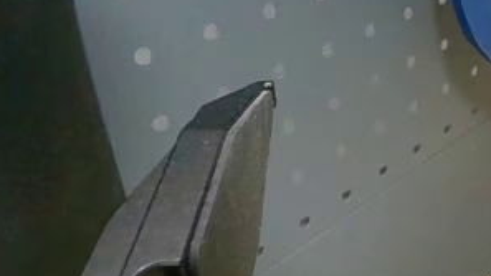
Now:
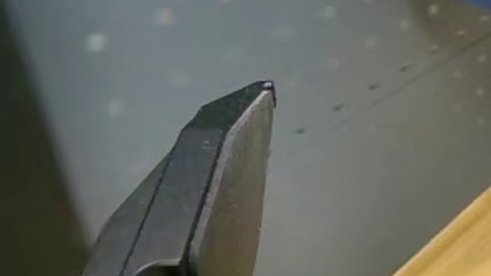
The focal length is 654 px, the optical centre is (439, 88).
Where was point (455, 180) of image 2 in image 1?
out of view
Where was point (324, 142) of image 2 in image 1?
[369, 206]
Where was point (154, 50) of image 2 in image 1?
hidden
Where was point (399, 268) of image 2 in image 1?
out of view
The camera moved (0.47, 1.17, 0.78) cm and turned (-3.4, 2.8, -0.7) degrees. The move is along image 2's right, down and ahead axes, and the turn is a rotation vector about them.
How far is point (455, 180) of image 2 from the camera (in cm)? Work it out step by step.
In image 1: out of view, so can't triangulate
Depth by eye ≈ 43.9 cm
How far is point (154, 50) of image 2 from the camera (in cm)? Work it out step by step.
In image 1: hidden, so can't triangulate
Depth by eye ≈ 22.3 cm
